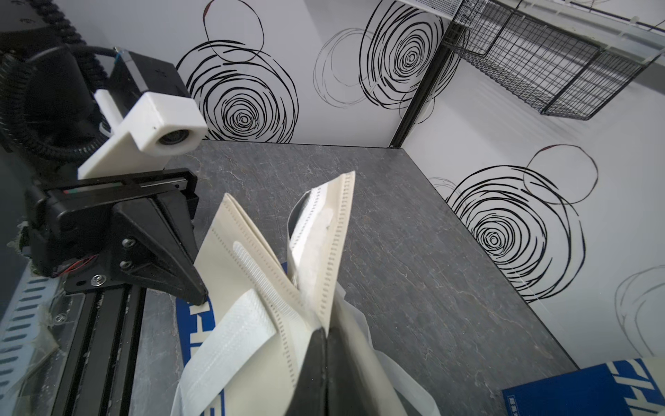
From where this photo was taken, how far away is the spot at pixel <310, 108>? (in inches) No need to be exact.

approx. 27 in

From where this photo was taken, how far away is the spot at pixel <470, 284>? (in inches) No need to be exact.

approx. 20 in

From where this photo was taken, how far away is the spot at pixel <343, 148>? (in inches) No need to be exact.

approx. 28 in

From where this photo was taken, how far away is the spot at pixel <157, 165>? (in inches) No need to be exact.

approx. 7 in

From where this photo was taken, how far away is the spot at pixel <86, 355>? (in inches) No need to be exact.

approx. 11 in

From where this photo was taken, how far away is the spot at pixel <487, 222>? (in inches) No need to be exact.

approx. 24 in

